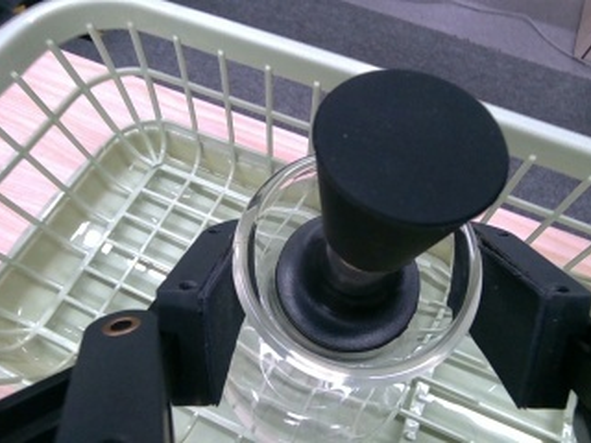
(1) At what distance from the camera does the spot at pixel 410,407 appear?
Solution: 0.240 m
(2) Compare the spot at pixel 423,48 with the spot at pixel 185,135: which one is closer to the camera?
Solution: the spot at pixel 185,135
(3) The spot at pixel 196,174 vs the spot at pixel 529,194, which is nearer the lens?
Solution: the spot at pixel 196,174
